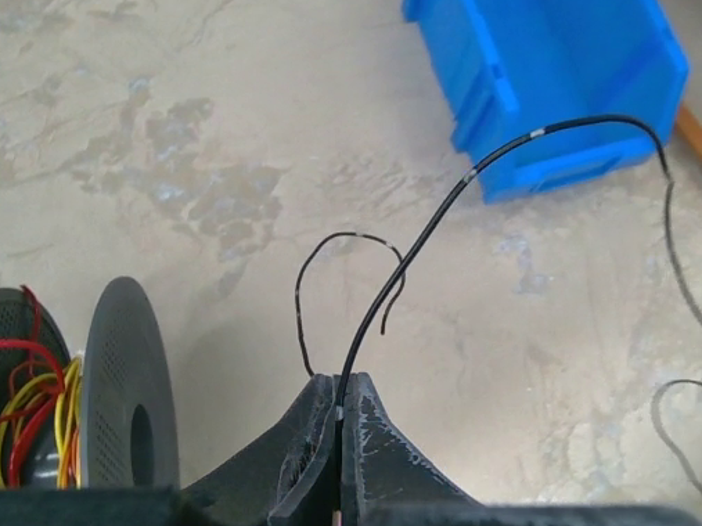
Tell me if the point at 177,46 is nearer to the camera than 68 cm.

yes

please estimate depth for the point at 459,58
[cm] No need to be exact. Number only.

48

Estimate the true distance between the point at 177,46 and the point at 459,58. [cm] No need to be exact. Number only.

24

